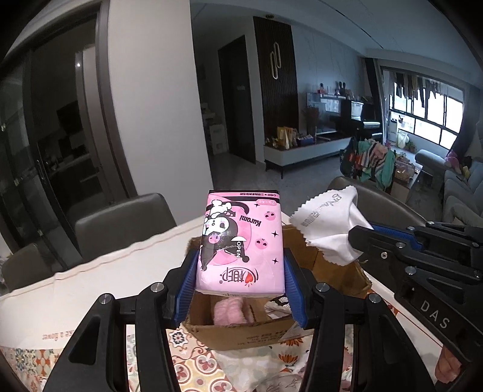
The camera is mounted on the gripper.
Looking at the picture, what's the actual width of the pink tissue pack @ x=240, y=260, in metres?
About 0.046 m
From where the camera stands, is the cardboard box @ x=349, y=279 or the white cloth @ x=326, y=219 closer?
The white cloth
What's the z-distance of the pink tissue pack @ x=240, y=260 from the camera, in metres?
About 0.096 m
